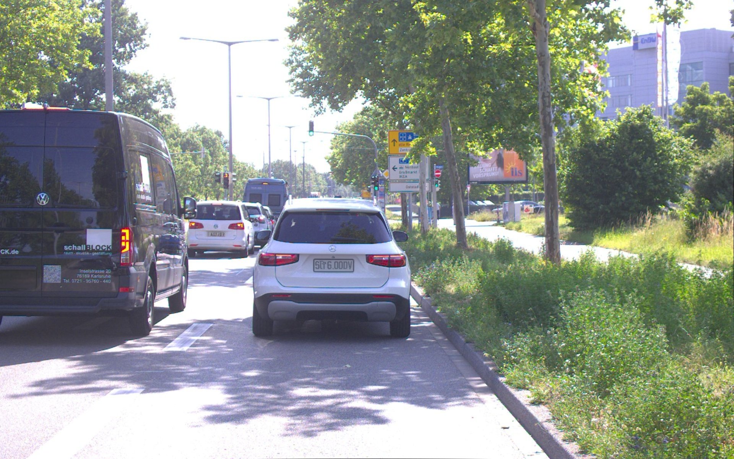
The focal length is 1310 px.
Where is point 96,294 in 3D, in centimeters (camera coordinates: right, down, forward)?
(-280, 72, 1367)

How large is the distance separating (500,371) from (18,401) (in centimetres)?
402

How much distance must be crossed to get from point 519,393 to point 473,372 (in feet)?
7.67

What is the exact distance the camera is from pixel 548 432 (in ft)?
27.8

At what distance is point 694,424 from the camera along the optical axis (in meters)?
6.46

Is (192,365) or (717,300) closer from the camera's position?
(192,365)

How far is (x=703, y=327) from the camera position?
12174 millimetres

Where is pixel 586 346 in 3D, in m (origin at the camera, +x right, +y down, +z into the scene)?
(1.73, 0.94, 10.24)

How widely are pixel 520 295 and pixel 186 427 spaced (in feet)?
21.4

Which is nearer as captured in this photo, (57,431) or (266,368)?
(57,431)

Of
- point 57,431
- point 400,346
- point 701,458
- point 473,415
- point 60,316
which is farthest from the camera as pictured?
point 400,346

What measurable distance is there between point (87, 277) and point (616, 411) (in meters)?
6.89

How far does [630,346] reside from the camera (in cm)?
931

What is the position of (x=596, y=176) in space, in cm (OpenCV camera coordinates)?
(932, -194, 5264)

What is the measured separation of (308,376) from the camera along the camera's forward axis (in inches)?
466

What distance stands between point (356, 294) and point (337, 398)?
3.87 m

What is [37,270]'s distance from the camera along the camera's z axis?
13712mm

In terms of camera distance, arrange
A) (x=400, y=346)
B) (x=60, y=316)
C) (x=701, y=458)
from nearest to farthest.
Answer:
(x=701, y=458) → (x=60, y=316) → (x=400, y=346)

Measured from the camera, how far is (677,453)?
6314mm

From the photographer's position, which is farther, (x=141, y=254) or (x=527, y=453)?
(x=141, y=254)

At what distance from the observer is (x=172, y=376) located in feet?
38.0

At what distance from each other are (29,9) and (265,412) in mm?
44019

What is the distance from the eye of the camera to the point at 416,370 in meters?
12.4
